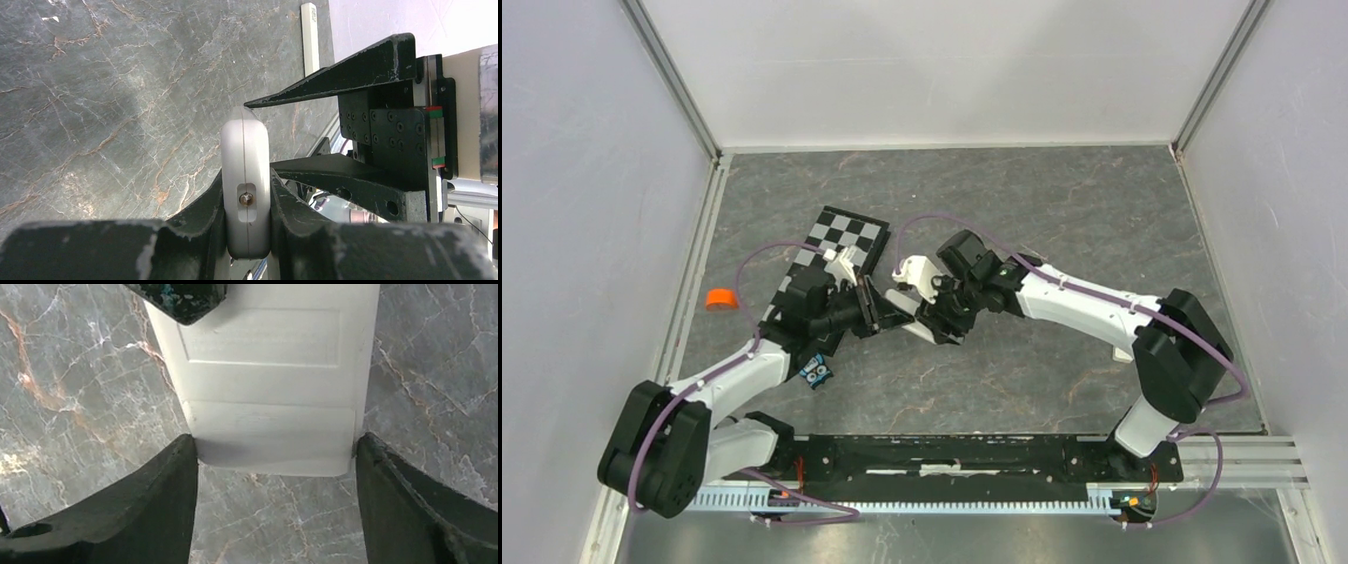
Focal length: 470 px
- fingertips → the battery cover seen at <264, 339>: 46 mm
